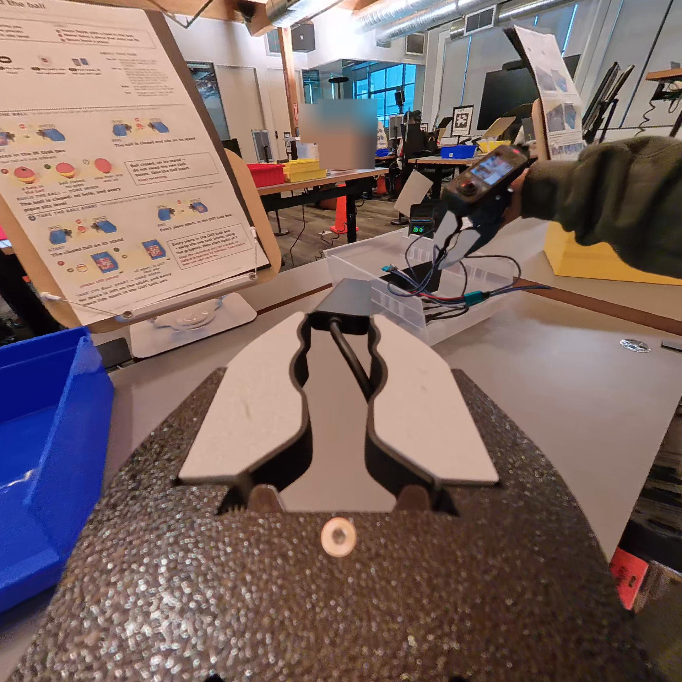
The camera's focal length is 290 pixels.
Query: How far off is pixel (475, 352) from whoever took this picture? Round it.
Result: approximately 45 centimetres
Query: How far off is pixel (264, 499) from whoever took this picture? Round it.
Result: approximately 6 centimetres
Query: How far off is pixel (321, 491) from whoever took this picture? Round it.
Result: approximately 29 centimetres
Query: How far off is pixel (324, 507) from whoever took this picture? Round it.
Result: approximately 28 centimetres
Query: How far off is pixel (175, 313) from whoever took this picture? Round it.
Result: approximately 60 centimetres
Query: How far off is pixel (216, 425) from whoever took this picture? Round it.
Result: approximately 7 centimetres
